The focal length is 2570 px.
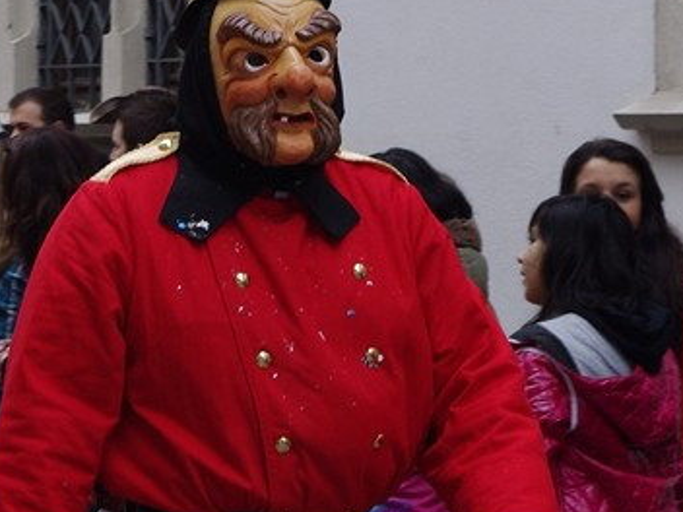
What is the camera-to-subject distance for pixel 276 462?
13.5 ft

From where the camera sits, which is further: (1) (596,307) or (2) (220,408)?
(1) (596,307)

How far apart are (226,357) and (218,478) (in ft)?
0.63

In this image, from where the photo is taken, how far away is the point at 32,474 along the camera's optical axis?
13.4 ft

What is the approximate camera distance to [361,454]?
13.8ft

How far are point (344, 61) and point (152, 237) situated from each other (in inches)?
224

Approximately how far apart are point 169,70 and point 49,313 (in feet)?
22.6

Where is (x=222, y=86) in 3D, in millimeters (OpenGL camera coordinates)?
(-201, 287, -4325)

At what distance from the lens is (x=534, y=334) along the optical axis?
5.77 m

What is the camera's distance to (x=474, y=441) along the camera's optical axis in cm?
430

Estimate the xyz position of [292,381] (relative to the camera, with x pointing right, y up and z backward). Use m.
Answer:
(-0.08, -0.20, -4.14)

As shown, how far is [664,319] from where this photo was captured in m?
5.85

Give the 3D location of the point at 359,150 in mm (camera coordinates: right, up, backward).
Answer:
(70, 402, -9770)

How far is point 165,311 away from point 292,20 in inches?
21.8

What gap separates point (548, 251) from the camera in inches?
233

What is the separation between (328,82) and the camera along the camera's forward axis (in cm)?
433

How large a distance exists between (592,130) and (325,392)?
4797mm

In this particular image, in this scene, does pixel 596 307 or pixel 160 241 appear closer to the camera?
pixel 160 241

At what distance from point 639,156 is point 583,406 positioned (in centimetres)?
140

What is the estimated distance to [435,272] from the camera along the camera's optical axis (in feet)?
14.6
